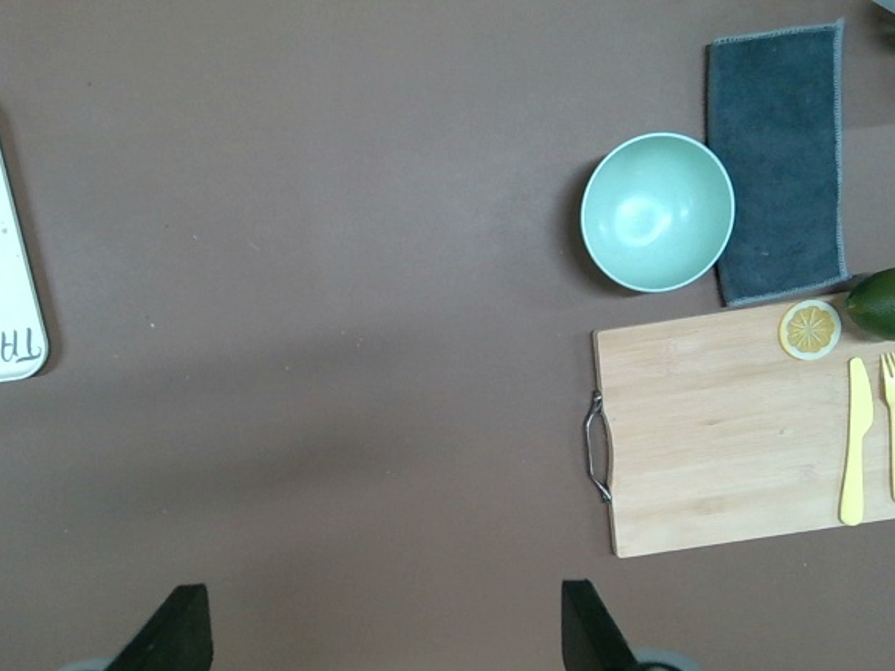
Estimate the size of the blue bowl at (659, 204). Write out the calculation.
Physical size ≈ 13.5 cm
Edges: (657, 133), (657, 291)
Apparent size = 291 − 133 = 158 px
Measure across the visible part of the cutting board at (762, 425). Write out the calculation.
Physical size ≈ 23.6 cm
Edges: (748, 308), (776, 533)
Apparent size = √((776 − 748)² + (533 − 308)²) = 227 px
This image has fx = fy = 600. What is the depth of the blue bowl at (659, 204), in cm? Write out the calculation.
Depth = focal length × physical size / apparent size = 600 × 13.5 / 158 = 51.3 cm
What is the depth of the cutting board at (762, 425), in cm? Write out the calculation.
Depth = focal length × physical size / apparent size = 600 × 23.6 / 227 = 62.4 cm
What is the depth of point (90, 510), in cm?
60.6
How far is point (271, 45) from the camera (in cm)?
53.5
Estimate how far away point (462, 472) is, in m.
0.60
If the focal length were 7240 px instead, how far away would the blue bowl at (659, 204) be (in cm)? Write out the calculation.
Depth = focal length × physical size / apparent size = 7240 × 13.5 / 158 = 618.6 cm
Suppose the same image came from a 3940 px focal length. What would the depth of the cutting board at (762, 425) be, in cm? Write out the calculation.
Depth = focal length × physical size / apparent size = 3940 × 23.6 / 227 = 409.6 cm
